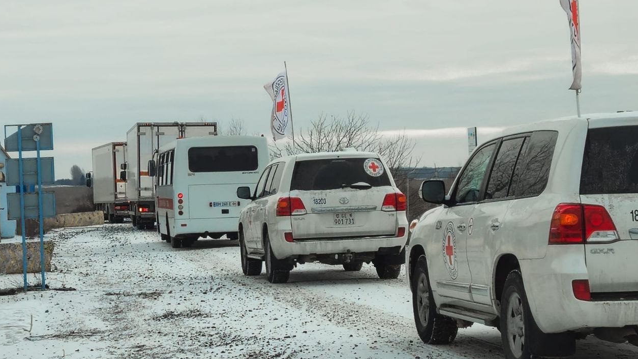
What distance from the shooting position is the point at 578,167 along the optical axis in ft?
21.2

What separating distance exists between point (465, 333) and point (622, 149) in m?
3.60

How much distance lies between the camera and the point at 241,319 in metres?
11.3

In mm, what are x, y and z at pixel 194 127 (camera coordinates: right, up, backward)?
(-4274, 1795, -34150)

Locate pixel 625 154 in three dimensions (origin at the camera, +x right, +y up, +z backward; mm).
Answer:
(2004, 161, -6483)

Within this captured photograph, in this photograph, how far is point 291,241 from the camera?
15.0m

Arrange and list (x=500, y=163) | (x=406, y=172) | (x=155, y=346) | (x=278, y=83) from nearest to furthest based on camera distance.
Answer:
1. (x=500, y=163)
2. (x=155, y=346)
3. (x=278, y=83)
4. (x=406, y=172)

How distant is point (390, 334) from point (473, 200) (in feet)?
6.86

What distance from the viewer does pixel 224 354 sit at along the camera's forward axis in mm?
8742

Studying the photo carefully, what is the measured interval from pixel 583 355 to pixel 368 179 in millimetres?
7672

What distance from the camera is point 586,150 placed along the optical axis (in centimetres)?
650

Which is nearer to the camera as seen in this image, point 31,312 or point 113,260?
point 31,312

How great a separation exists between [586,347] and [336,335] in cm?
244

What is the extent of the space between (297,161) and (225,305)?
127 inches

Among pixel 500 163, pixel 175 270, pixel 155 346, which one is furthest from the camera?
pixel 175 270

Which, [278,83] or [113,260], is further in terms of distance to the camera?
[278,83]

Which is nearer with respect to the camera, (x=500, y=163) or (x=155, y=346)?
(x=500, y=163)

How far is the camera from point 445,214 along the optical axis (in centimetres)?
861

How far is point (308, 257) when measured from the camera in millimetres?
15133

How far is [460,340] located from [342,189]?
618 cm

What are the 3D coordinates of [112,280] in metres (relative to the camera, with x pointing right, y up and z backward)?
(-3.63, -1.78, -17.42)

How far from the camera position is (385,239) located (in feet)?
49.8

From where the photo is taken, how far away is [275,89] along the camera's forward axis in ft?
108
